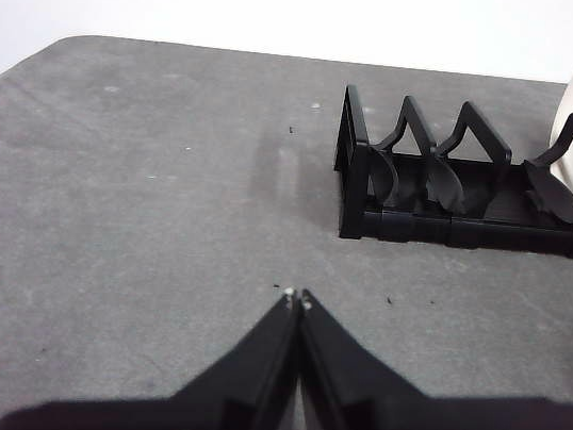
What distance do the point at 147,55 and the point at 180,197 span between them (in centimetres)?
36.2

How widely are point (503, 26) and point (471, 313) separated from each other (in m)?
0.566

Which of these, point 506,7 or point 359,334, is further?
point 506,7

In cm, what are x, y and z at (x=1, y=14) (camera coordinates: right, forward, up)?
(-40.0, 68.7, 28.3)

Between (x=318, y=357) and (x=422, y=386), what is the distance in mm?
186

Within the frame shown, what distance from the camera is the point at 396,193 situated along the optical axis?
369 mm

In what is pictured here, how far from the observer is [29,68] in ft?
1.905

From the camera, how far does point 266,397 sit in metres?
0.083

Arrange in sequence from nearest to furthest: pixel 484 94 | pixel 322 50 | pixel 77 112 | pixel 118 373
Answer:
1. pixel 118 373
2. pixel 77 112
3. pixel 484 94
4. pixel 322 50

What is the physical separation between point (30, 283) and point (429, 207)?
28.4 cm

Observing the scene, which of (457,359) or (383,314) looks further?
(383,314)

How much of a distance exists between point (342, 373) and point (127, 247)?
0.868 ft

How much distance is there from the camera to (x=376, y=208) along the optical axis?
14.07 inches

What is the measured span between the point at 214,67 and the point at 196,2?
0.367 ft

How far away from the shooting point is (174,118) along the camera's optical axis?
498 millimetres

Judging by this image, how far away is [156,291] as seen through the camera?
0.965 ft

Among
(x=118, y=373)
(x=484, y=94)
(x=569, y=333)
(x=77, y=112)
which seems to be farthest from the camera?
(x=484, y=94)

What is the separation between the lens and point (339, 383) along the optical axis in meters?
0.083

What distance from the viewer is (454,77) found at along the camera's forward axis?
718 millimetres

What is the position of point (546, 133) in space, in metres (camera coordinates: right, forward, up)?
(0.310, 0.570, 0.097)

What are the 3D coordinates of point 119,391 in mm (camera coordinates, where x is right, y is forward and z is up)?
(-80, 237, -85)

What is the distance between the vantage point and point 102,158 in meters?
0.417

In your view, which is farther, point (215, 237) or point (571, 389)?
point (215, 237)
